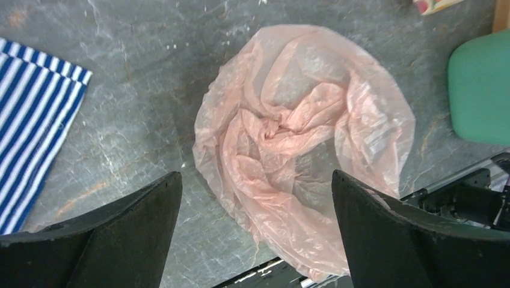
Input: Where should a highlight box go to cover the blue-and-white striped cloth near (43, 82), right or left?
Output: Left.
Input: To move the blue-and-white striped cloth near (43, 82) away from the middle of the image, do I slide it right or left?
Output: Left.
